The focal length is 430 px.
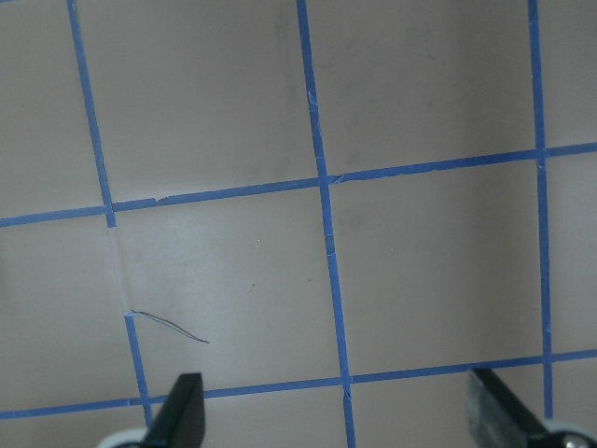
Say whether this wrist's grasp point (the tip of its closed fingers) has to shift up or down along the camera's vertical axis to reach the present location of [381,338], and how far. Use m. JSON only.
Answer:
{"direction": "down", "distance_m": 0.077}

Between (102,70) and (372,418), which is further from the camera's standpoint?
(372,418)

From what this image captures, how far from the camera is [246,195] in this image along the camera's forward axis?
0.487 meters

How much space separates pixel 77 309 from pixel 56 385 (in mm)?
106

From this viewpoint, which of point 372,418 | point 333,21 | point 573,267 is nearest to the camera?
point 333,21

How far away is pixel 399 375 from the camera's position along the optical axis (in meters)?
0.517

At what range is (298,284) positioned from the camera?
0.503m

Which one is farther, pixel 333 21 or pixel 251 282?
pixel 251 282

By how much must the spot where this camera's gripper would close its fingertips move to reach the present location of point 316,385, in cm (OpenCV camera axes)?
(0.8, 13.7, 36.3)

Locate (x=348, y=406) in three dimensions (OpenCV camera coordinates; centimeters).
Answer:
(5.8, 22.1, 52.6)

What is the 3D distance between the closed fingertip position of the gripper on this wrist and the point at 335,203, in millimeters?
337

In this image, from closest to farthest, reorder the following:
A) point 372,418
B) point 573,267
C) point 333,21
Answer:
1. point 333,21
2. point 573,267
3. point 372,418

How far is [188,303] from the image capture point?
0.510 metres

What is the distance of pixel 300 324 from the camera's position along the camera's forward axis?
0.511m

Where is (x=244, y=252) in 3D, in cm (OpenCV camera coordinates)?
(-6.4, 3.3, 49.8)

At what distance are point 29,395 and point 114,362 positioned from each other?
121 mm

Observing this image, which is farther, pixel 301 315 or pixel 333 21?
pixel 301 315

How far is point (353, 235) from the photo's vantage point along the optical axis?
0.491 m

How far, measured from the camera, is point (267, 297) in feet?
1.660

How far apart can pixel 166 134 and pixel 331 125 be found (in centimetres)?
18.2

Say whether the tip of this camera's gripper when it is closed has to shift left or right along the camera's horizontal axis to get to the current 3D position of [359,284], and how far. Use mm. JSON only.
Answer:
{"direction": "right", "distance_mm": 56}

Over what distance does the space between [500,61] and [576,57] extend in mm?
79

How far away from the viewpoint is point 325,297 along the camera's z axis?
19.85 inches

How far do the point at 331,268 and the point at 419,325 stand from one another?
12.3 cm

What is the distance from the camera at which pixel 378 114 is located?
0.469m

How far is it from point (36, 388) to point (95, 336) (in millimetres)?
107

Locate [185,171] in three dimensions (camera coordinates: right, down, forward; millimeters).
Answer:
(-129, -59, 485)
